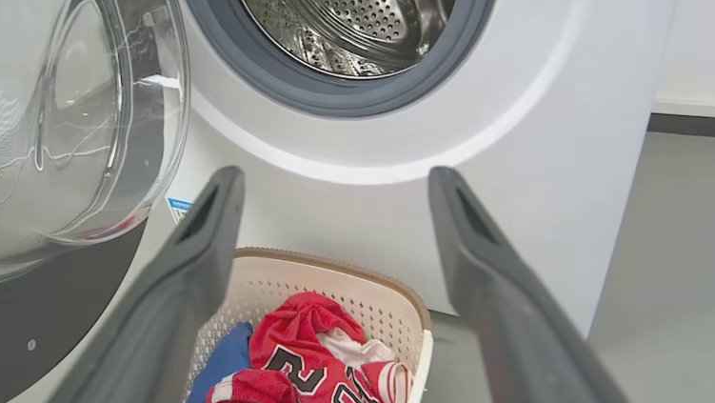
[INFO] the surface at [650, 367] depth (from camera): 0.61 meters
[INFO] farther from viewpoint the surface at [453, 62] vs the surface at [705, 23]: the surface at [705, 23]
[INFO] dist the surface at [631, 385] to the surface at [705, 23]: 0.67 meters
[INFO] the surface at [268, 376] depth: 0.50 meters
